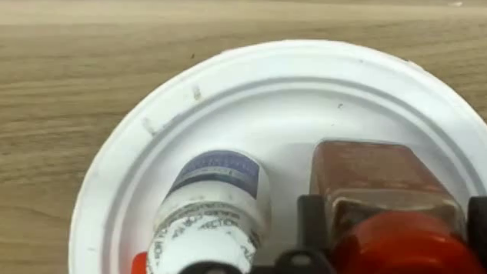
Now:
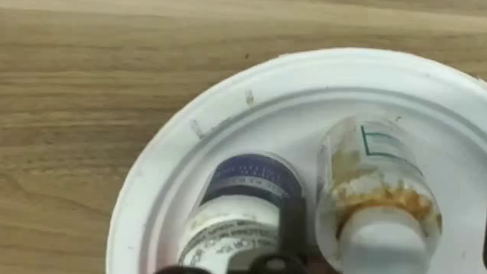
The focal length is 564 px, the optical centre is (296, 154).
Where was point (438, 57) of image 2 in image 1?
[372, 45]
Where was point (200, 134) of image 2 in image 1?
[152, 132]
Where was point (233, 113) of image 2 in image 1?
[183, 109]
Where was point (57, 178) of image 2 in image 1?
[16, 189]
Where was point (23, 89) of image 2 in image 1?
out of view
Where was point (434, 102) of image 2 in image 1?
[370, 86]
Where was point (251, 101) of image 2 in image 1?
[198, 97]
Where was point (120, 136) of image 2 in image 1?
[76, 142]
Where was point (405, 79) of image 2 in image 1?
[341, 66]
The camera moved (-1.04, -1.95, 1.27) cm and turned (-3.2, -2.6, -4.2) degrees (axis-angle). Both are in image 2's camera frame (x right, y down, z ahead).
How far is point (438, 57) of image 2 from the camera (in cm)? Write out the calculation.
Match in image 1: (372, 45)
Lens distortion: small
Without the rotation = (372, 45) rotated by (3.2, 2.6, 4.2) degrees = (408, 18)
Disparity in y = 18 - 57 = -39 px
Pixels from centre = 18 - 154 = -136 px
Depth = (focal length * move down - pixels from centre * move ahead) / disparity = (564 * (-1.95) - (-136) * 1.27) / (-39) = (-1099.8 - (-172.72)) / (-39) = -927.08 / (-39) = 23.8 cm
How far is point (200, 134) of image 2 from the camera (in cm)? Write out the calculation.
Match in image 1: (152, 132)
Lens distortion: small
Without the rotation = (152, 132) rotated by (3.2, 2.6, 4.2) degrees = (182, 91)
Disparity in y = 91 - 134 = -43 px
Pixels from centre = 91 - 154 = -63 px
Depth = (focal length * move down - pixels from centre * move ahead) / disparity = (564 * (-1.95) - (-63) * 1.27) / (-43) = (-1099.8 - (-80.01)) / (-43) = -1019.79 / (-43) = 23.7 cm
